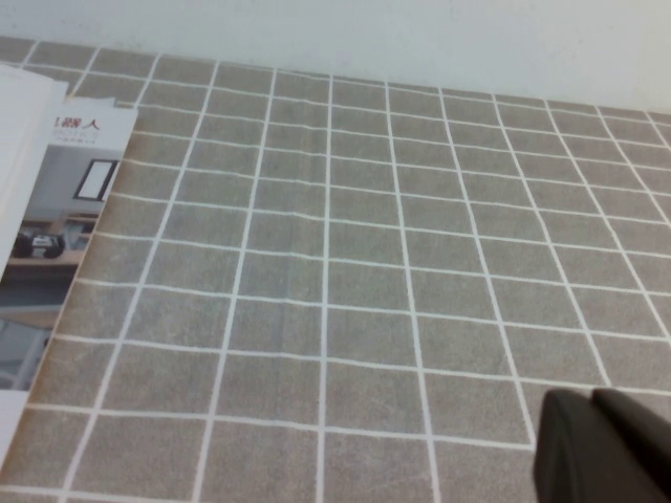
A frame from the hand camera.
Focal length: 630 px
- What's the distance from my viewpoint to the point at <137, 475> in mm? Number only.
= 249
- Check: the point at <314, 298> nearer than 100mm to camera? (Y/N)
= N
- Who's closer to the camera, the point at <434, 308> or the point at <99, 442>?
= point at <99, 442>
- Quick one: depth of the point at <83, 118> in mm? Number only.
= 423
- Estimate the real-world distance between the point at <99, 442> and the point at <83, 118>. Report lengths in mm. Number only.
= 247
